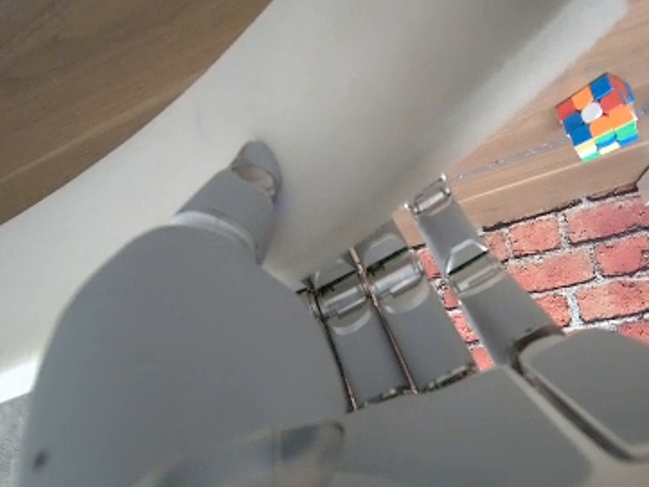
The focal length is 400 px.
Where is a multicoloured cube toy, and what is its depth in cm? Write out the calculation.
Position in the image: (597, 112)
Endpoints: (586, 86), (617, 147)
Apparent span = √((617 - 586)² + (147 - 86)²) = 68 px
Actual span ≈ 7.0 cm
Depth = focal length · actual span / apparent span = 400 · 7.0 / 68 = 41.2 cm
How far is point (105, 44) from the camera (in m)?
0.285
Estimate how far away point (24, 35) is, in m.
0.270
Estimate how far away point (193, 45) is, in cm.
29.8
